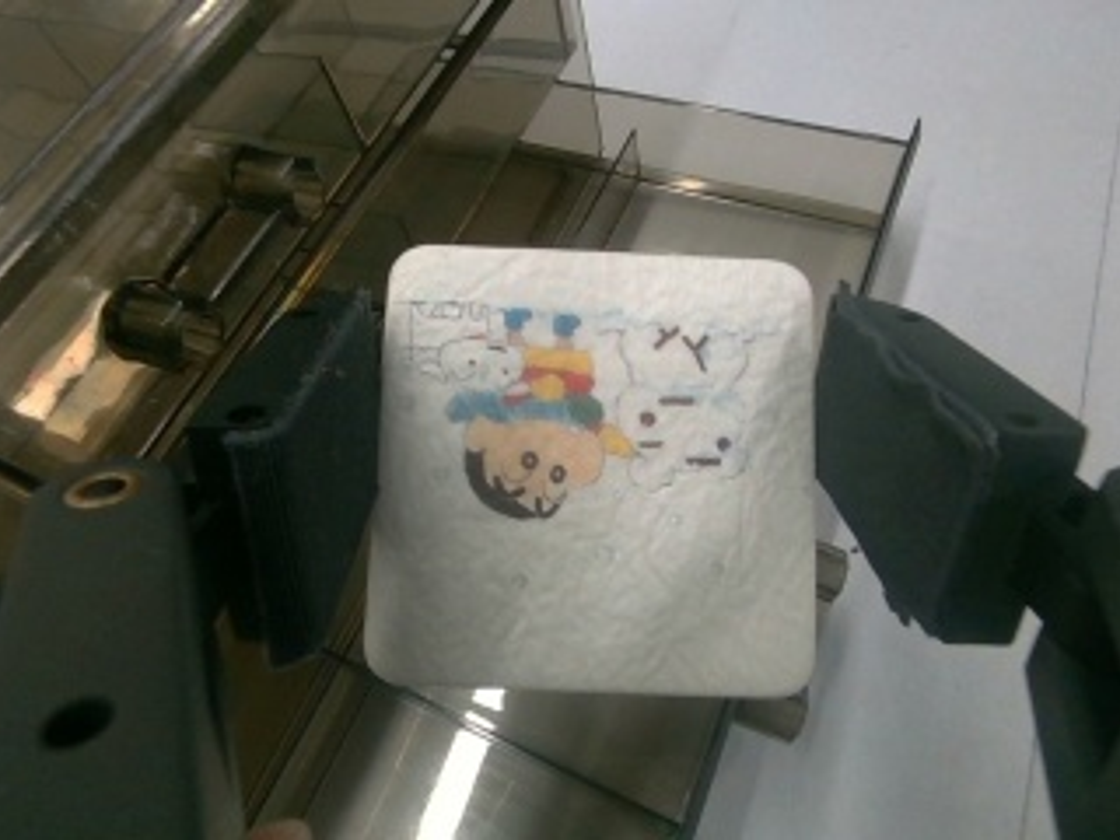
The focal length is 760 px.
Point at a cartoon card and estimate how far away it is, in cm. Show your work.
Location: (593, 519)
Edge pixels: (587, 687), (603, 253)
Span in the image = √((603 − 587)² + (687 − 253)²) = 434 px
Real span ≈ 5.1 cm
Distance from the camera = focal length × real span ÷ span in the image = 760 × 5.1 ÷ 434 = 8.9 cm
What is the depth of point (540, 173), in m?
0.205
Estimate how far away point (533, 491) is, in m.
0.089
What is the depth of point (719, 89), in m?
0.226
